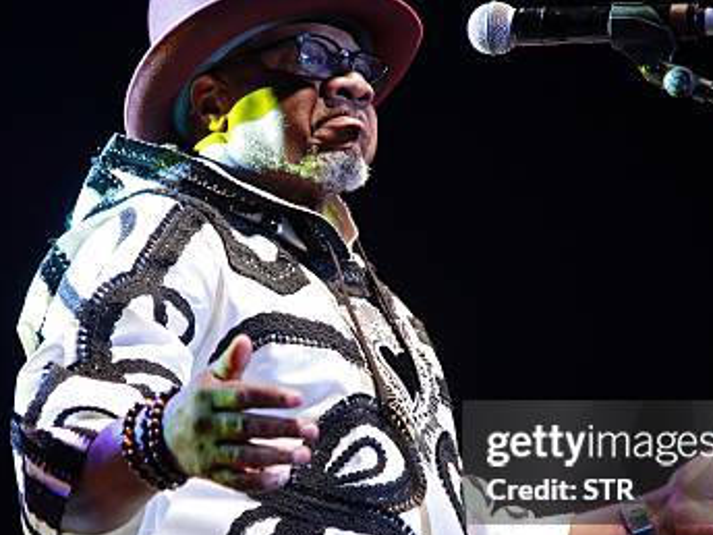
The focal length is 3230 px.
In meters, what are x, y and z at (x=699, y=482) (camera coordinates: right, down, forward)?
(0.67, 0.42, 6.27)

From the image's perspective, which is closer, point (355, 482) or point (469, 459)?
point (355, 482)

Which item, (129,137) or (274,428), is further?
(129,137)

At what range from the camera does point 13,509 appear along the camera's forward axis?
43.0ft

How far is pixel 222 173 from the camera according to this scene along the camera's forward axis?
575 centimetres

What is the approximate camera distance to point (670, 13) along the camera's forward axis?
5.91m

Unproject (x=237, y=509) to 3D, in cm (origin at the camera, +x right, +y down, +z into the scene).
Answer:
(-19, 38, 506)

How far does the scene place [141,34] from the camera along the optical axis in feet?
45.3

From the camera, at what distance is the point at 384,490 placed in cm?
528

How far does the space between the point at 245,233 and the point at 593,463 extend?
6.72ft

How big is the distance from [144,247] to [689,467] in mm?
1539

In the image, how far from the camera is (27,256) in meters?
13.7

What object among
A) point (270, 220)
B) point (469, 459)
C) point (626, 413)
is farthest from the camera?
point (626, 413)

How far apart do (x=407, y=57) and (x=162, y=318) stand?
1799mm

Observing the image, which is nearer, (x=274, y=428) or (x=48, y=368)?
(x=274, y=428)

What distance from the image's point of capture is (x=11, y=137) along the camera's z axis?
45.4 ft

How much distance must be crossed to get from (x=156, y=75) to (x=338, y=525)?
1.39m

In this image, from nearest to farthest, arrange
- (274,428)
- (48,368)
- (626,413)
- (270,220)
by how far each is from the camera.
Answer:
(274,428), (48,368), (270,220), (626,413)

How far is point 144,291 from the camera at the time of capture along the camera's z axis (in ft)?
16.5

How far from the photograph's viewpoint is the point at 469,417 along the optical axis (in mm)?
8901

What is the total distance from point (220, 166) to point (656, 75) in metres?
0.83

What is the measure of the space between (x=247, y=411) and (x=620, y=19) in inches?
82.6

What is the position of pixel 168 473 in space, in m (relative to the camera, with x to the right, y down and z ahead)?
(-0.25, 0.27, 4.23)
